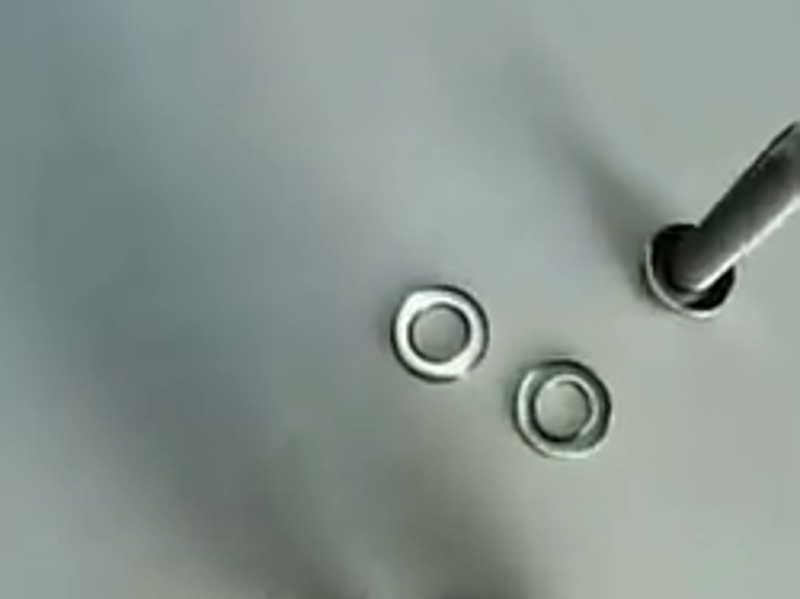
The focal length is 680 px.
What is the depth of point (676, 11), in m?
0.143
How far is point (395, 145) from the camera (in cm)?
13.7
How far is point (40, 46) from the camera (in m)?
0.147
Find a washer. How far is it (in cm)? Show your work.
Location: (440, 299)
Opposite edges: (392, 334), (488, 334)
Size in pixels = 488 - 392 = 96 px
Real size ~ 1.8 cm
Distance from the camera = focal length * real size / size in pixels = 680 * 1.8 / 96 = 12.8 cm
